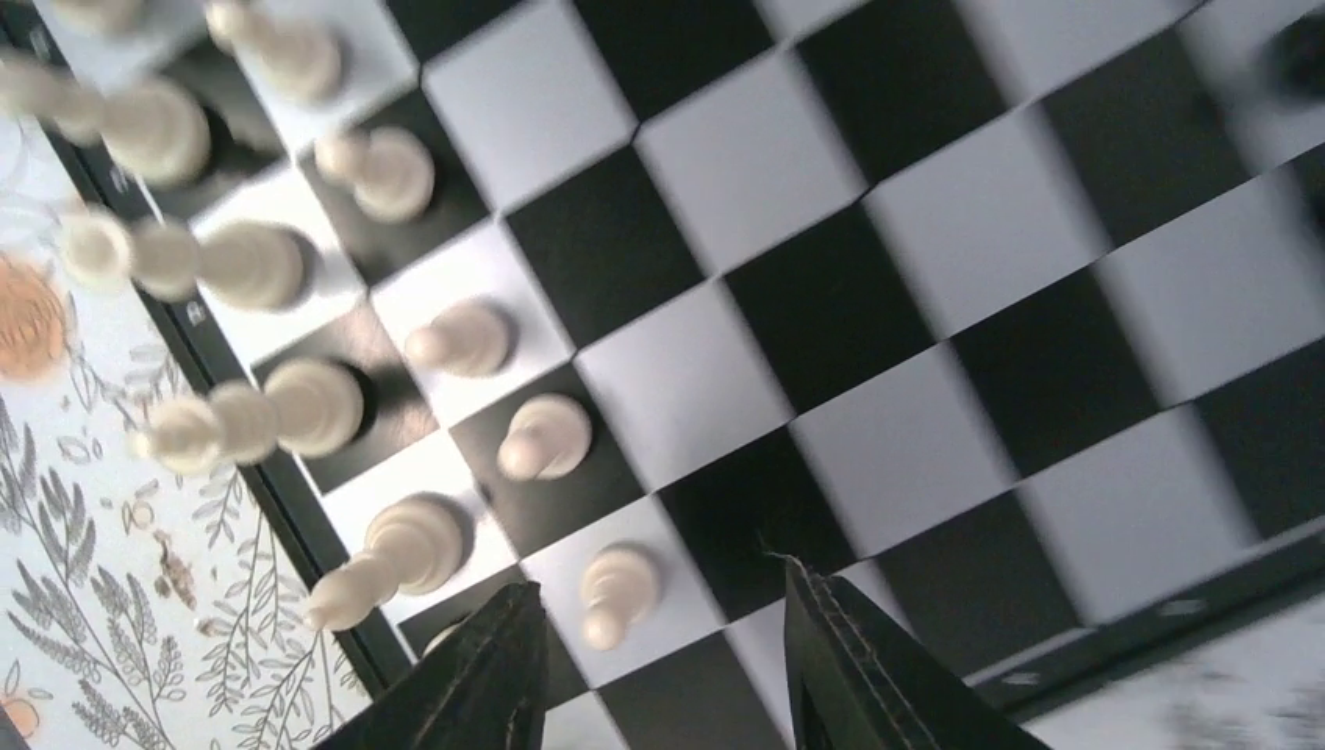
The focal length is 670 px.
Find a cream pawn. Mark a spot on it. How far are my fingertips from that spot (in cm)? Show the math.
Where the fingertips would meet: pixel (679, 619), depth ≈ 9.5 cm
Cream pawn: pixel (617, 594), depth ≈ 12.6 cm
Forward = object depth − fingertip depth = 12.6 − 9.5 = 3.1 cm
Right of the fingertips ≈ -1.1 cm
Down from the fingertips ≈ 0.6 cm
Total distance = √(forward² + right² + down²) = √(3.1² + (-1.1)² + 0.6²) = 3.3 cm
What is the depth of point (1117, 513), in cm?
12.8
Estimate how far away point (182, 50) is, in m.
0.136
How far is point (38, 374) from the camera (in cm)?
16.5
